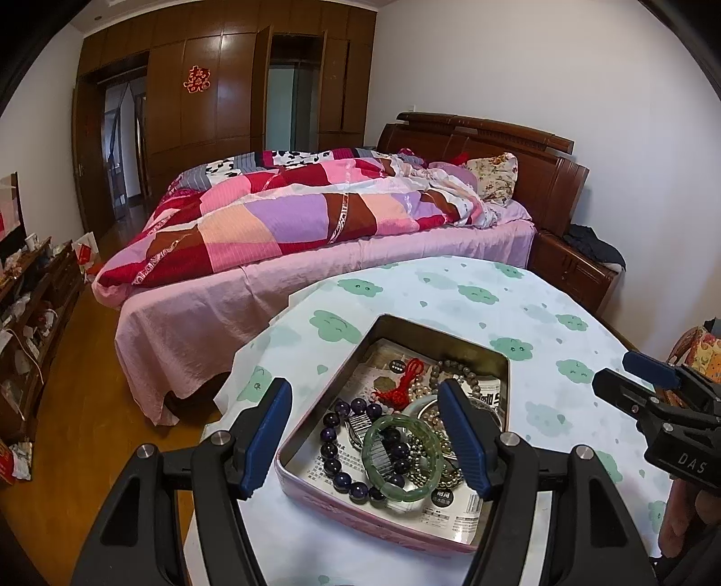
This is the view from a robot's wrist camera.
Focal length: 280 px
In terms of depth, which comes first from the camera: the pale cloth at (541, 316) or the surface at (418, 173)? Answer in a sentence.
The pale cloth at (541, 316) is nearer the lens.
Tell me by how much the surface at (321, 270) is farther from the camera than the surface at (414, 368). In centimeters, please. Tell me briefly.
53.5cm.
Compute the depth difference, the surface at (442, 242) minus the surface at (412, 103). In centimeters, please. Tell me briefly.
Close to -119.9cm.
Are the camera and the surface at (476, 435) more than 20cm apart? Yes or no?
No.
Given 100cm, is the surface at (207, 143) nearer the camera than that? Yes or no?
No.
